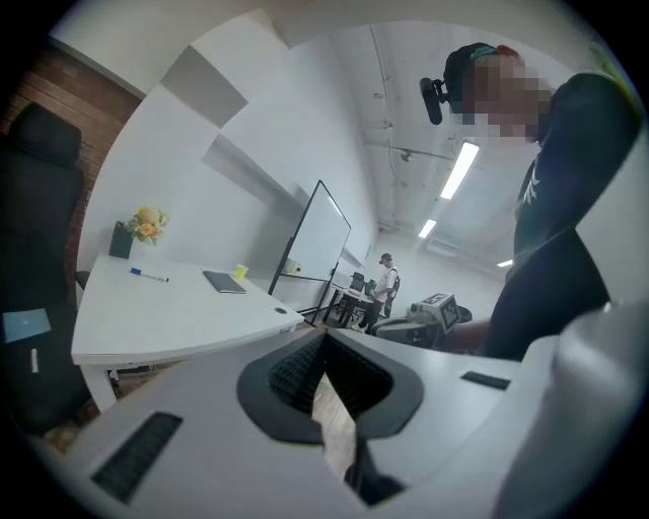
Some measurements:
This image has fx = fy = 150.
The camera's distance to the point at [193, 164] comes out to 0.52 meters.
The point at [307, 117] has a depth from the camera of 1.00 meters.
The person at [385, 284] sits 2.57 meters from the camera.
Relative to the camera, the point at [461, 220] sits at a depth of 3.05 meters.
